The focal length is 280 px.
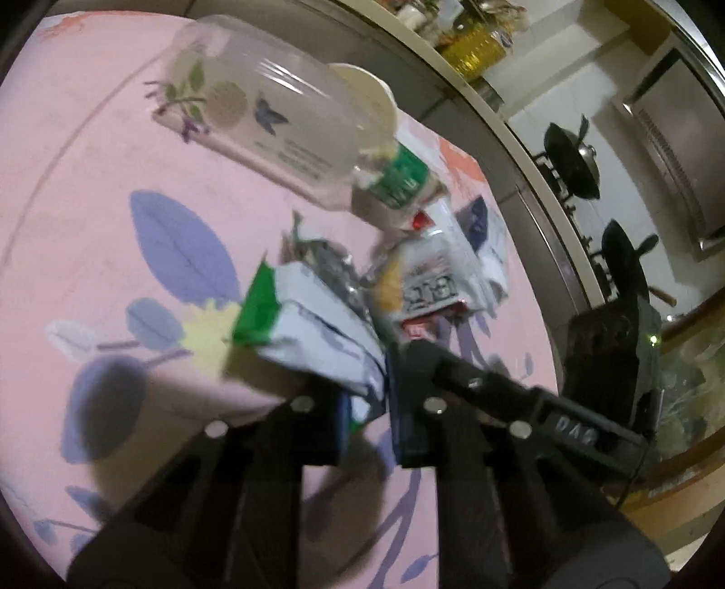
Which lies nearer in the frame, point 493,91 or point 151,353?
point 151,353

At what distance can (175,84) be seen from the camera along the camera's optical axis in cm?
8.8

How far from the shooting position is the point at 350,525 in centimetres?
9.8

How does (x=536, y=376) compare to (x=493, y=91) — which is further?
(x=493, y=91)

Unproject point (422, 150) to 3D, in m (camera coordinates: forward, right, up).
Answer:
(0.337, 0.074, 0.181)

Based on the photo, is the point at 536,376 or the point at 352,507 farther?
the point at 536,376

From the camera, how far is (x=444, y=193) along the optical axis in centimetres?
18.0

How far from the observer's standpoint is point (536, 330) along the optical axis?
0.350 meters

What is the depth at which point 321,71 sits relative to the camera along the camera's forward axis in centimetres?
12.3

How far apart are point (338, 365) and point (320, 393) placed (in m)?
0.011

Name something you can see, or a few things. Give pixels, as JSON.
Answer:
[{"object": "pink flowered tablecloth", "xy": [91, 218]}, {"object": "clear plastic bottle", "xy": [272, 123]}]

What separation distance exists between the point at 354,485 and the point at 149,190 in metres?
0.169

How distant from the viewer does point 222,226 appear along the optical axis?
0.117m

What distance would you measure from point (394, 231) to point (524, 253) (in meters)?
0.596

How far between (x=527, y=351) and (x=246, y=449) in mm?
339

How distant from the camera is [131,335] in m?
0.075

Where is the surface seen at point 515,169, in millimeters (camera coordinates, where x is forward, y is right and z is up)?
(629, 398, 316)

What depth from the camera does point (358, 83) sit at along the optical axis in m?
0.154
